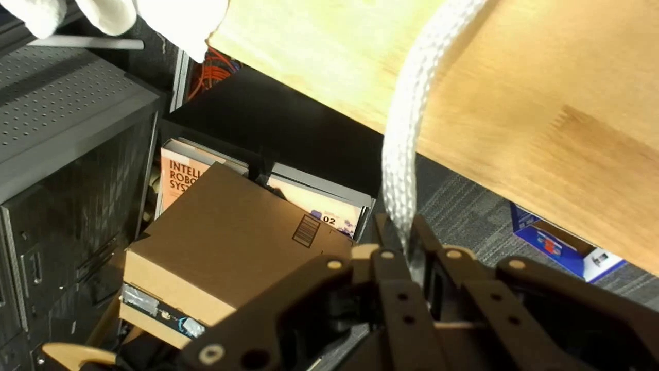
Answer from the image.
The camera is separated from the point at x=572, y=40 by 20.4 centimetres.
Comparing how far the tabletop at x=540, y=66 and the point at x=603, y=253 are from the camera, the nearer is the tabletop at x=540, y=66.
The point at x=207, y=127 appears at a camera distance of 82.2 centimetres.
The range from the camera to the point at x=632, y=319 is 9.0 centimetres.
